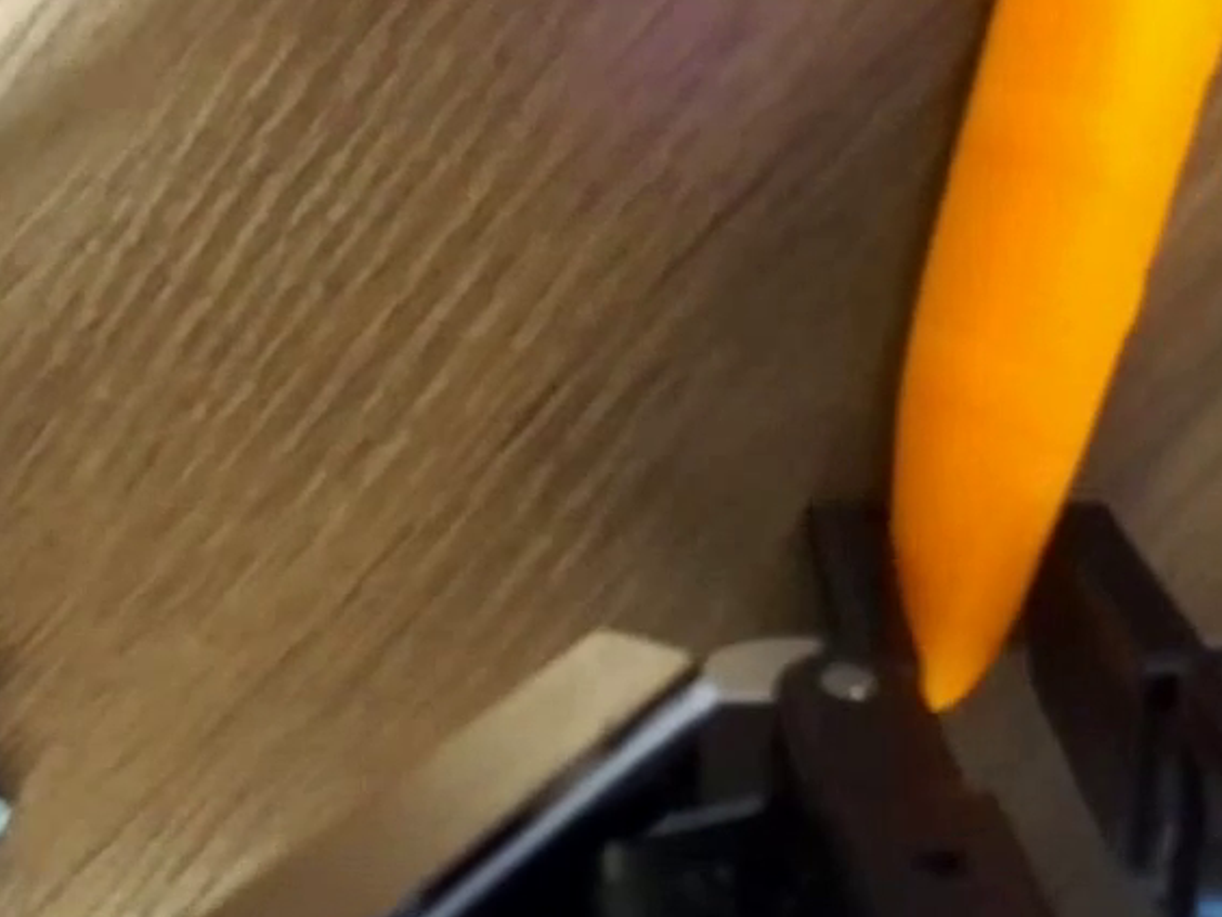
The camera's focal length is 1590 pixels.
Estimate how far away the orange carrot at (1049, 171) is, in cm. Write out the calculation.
True size ≈ 2.2 cm
Edges: (954, 144), (1173, 206)
Apparent size = √((1173 - 954)² + (206 - 144)²) = 228 px
Distance = focal length · true size / apparent size = 1590 · 2.2 / 228 = 15.3 cm
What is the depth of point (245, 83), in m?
0.159
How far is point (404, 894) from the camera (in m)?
0.101
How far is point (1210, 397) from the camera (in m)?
0.183
